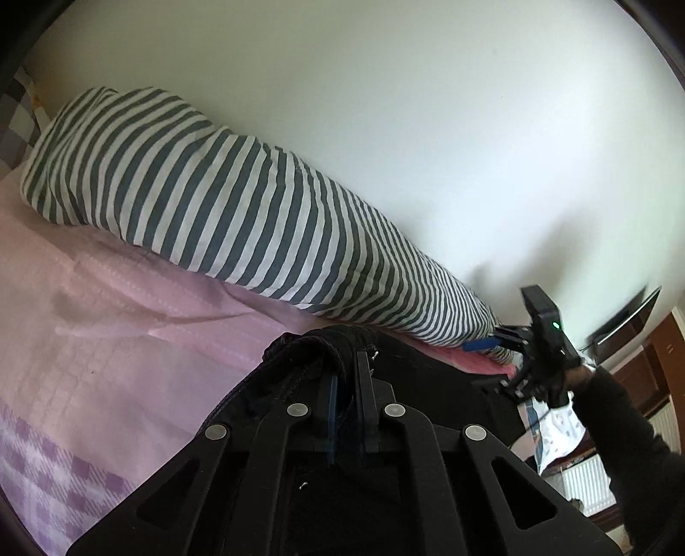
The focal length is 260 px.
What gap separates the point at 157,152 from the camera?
13.3 centimetres

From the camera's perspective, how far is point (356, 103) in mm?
261

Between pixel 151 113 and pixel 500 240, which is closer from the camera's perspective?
pixel 151 113

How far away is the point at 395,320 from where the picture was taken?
0.32 metres

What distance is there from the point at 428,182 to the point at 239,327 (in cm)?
32.1

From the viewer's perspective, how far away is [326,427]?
2.75 inches

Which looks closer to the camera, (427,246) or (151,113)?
(151,113)

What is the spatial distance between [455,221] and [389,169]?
0.16 metres

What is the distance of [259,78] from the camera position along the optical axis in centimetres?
21.9

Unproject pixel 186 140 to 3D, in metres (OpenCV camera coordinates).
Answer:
(-0.118, -0.111, 0.151)

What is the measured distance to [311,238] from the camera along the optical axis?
21.6 cm

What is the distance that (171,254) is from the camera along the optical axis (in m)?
0.16

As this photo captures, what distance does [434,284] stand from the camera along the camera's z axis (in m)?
0.36

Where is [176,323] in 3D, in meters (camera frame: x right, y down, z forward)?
(-0.132, 0.029, 0.178)

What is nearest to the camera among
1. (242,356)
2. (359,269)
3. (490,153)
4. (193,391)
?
(193,391)

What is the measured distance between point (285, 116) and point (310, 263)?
19.2 cm

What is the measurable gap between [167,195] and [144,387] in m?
0.13

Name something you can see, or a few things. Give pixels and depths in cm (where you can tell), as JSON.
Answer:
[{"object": "smooth pale pink sheet", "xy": [107, 321]}, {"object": "plain white wall", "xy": [428, 107], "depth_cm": 27.0}]
